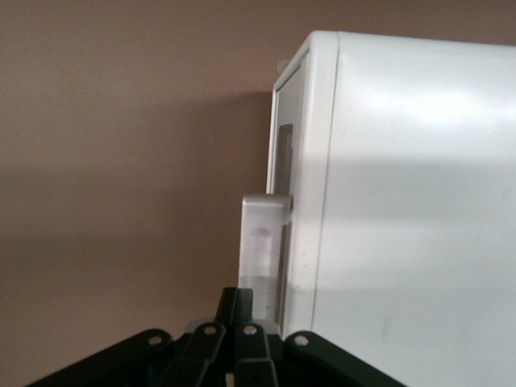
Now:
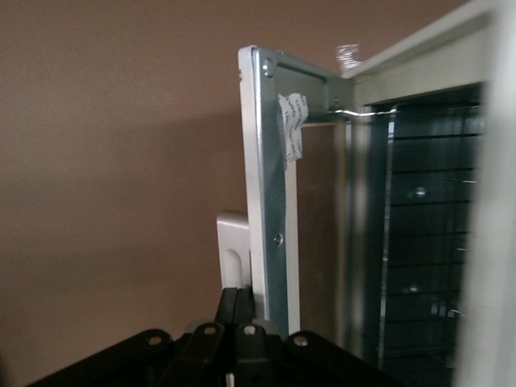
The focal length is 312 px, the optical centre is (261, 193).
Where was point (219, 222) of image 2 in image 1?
moved
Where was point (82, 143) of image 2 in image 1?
[41, 118]
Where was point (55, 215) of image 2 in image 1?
[9, 179]
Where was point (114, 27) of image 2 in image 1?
[81, 22]
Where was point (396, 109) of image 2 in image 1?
hidden
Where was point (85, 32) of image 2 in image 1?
[54, 23]
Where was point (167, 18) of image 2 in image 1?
[128, 20]
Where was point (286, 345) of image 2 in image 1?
on the gripper
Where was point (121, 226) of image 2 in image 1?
[69, 195]
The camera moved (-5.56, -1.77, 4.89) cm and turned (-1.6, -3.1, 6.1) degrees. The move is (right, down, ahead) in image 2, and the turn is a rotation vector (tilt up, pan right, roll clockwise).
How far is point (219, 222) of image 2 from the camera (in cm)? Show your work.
Match in image 1: it moved, so can't triangulate
Estimated depth ≈ 17.9 cm
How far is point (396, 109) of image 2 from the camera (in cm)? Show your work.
Match in image 1: hidden, so can't triangulate
Estimated depth ≈ 23.1 cm
